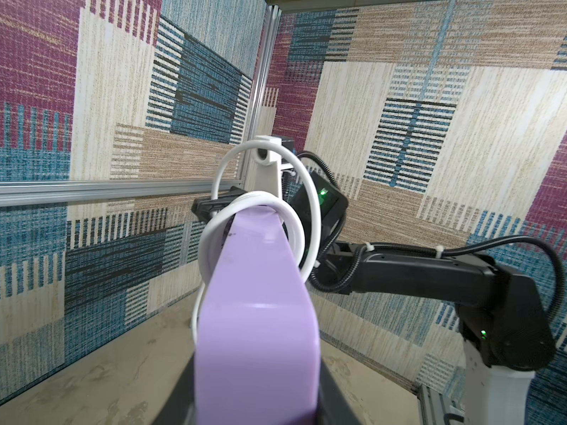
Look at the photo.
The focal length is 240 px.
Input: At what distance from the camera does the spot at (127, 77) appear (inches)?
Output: The spot at (127, 77) sits about 16.8 inches away.
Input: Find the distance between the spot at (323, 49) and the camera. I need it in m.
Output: The camera is 0.739 meters from the spot at (323, 49).
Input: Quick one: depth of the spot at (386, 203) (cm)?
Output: The spot at (386, 203) sits about 72.4 centimeters away.
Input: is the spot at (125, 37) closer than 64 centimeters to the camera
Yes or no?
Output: yes
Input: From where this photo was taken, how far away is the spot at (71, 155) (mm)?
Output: Its depth is about 377 millimeters.
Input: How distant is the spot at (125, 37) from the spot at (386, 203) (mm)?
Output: Approximately 722 millimeters.
